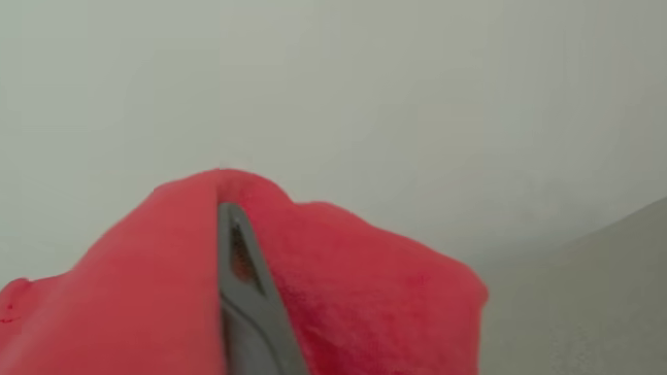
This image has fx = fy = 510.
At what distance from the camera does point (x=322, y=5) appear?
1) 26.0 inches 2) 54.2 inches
1
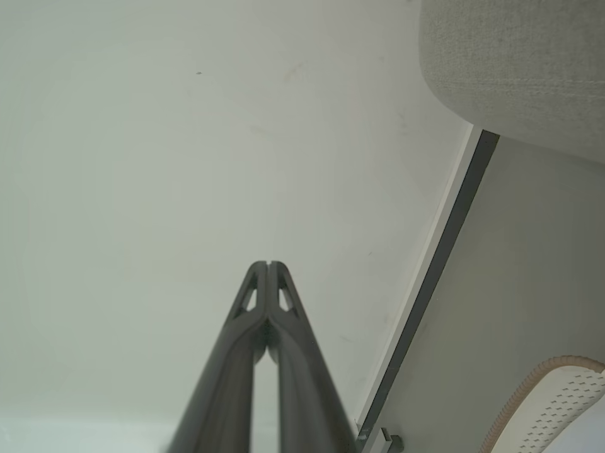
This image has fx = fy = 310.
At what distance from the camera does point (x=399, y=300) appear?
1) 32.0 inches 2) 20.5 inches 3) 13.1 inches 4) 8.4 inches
1
